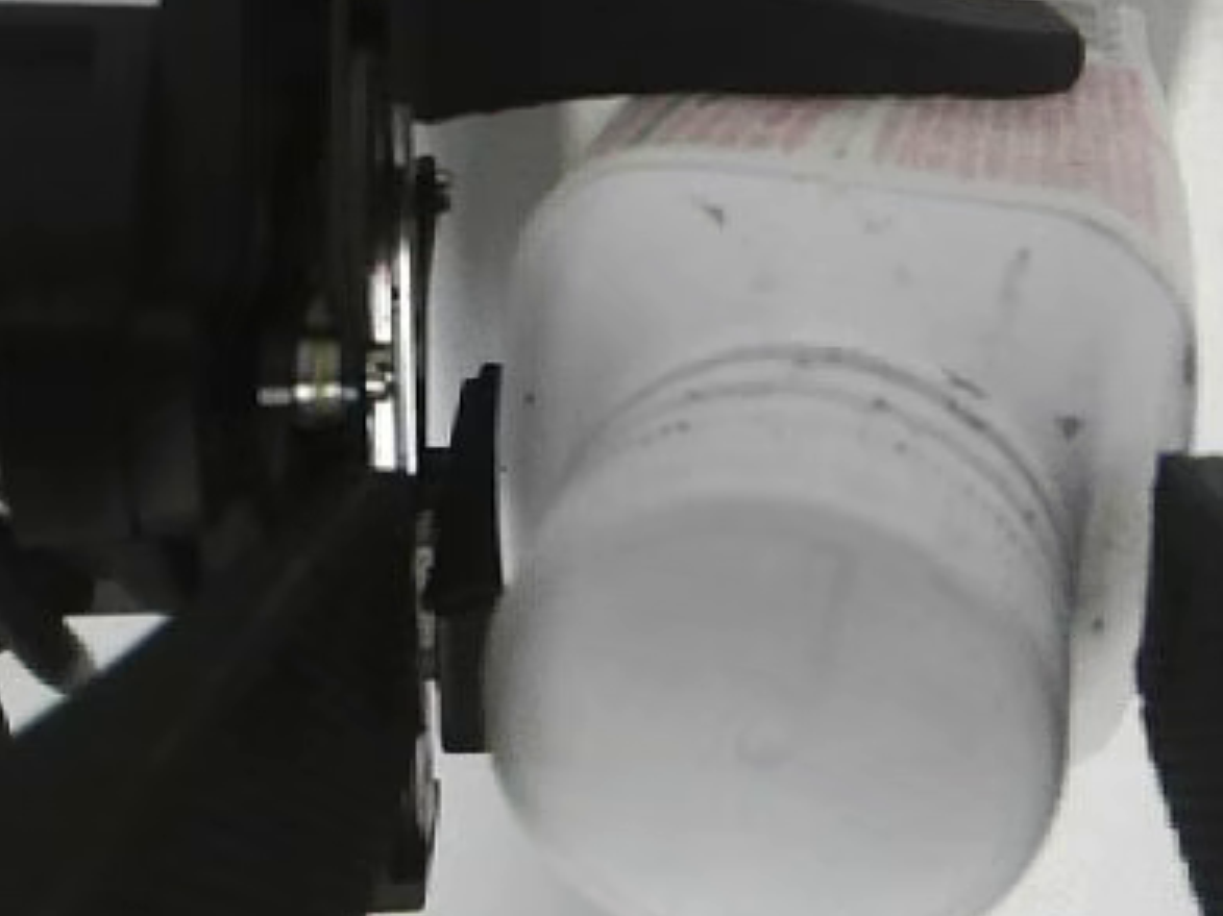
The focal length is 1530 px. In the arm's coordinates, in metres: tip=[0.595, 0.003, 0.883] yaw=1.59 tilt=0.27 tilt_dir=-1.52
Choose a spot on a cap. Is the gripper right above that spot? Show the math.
Cap: at (796, 733)
Where the gripper would land: (784, 575)
Error right in the picture ≈ 0.007 m
Error up in the picture ≈ 0.006 m (measured parallel to the ground, though from here the point appears below the landing spot)
Picture right, in the arm's axes = (cos(yaw), sin(yaw)) = (cos(1.59), sin(1.59)) = (-0.019, 1.000)
Picture up, in the arm's axes = (-sin(yaw), cos(yaw)) = (-1.000, -0.019)
Move = error right × picture right + error up × picture up = 0.007 × (-0.019, 1.000) + 0.006 × (-1.000, -0.019) = (-0.006, 0.007) m
New position = tip + move = (0.595, 0.003) + (-0.006, 0.007) = (0.589, 0.010) m
Distance to move = √((-0.006)² + 0.007²) = 0.009 m
Lined up (within 0.02 m)? 0.009 < 0.02, so yes
